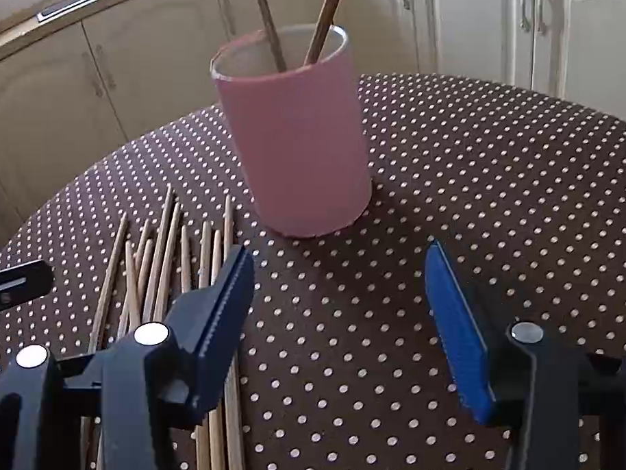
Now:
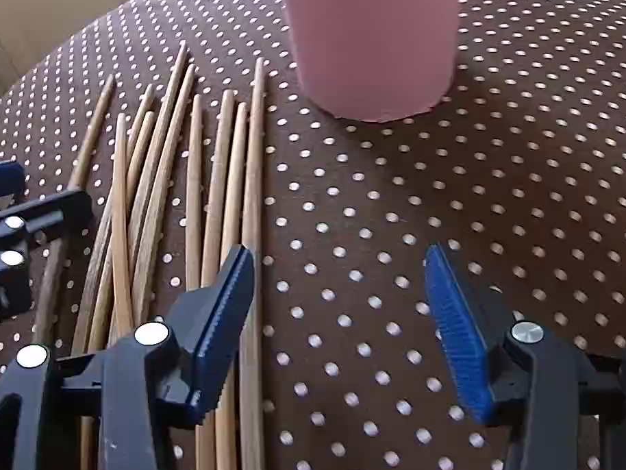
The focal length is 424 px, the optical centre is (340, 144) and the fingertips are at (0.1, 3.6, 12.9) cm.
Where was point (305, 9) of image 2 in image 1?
[250, 164]
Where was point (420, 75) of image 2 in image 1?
[343, 198]
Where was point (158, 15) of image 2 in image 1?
[147, 161]
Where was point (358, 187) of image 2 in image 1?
[302, 283]
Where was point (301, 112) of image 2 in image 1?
[260, 234]
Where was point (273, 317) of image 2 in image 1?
[246, 371]
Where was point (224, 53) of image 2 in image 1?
[202, 192]
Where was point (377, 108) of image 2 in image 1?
[314, 227]
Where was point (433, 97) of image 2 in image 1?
[356, 213]
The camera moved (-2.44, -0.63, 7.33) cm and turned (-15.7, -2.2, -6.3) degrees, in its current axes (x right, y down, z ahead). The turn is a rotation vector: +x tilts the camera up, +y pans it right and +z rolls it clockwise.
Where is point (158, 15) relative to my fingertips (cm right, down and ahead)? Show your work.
In image 1: (147, 161)
Lens distortion: too large to triangulate
Depth by eye ≈ 28.6 cm
Right of the camera ≈ -13.6 cm
Down from the camera ≈ -9.7 cm
From the fingertips = (right, down, depth) − fingertips = (-13.6, -9.7, 28.6) − (0.1, 3.6, 12.9) = (-13.7, -13.3, 15.7) cm
Between the fingers? no
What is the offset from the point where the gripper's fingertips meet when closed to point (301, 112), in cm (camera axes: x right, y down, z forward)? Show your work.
In image 1: (260, 234)
Lens distortion: too large to triangulate
Depth by eye ≈ 20.1 cm
Right of the camera = (x − centre x) × depth ÷ focal length = (301 − 340) × 20.1 ÷ 424 = -1.8 cm
Down from the camera = (y − centre y) × depth ÷ focal length = (112 − 144) × 20.1 ÷ 424 = -1.5 cm
From the fingertips = (right, down, depth) − fingertips = (-1.8, -1.5, 20.1) − (0.1, 3.6, 12.9) = (-1.9, -5.1, 7.2) cm
Between the fingers? no
